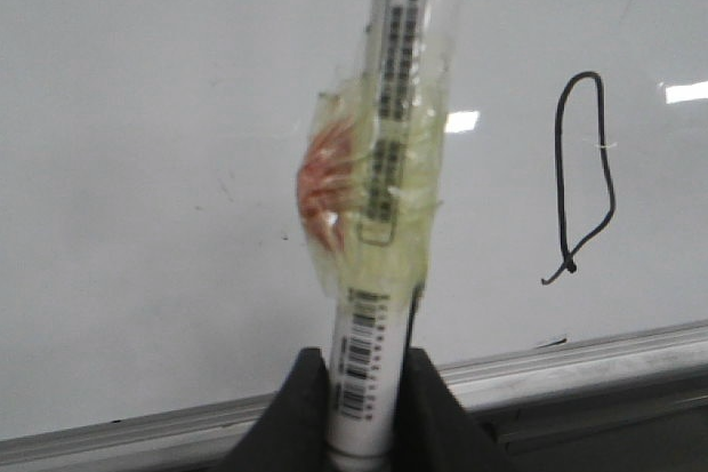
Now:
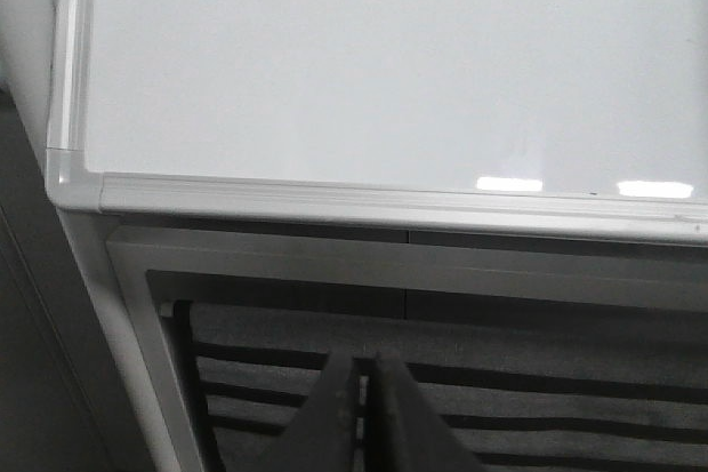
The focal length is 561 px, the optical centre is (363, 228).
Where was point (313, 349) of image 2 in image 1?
out of view
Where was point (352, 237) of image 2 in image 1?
out of view
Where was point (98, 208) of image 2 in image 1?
out of view
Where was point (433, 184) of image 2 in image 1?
out of view
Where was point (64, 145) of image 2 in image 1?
out of view
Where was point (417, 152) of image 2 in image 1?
out of view
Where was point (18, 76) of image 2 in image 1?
out of view
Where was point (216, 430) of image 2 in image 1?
out of view
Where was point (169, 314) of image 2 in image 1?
out of view
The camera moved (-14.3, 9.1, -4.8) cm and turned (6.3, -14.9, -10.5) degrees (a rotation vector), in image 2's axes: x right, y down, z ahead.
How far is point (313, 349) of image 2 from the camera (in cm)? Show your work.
Same point in image 1: out of view, so can't triangulate
Depth by eye ~ 38.2 cm
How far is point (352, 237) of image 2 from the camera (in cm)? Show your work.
Same point in image 1: out of view, so can't triangulate
Depth by eye ~ 31.0 cm
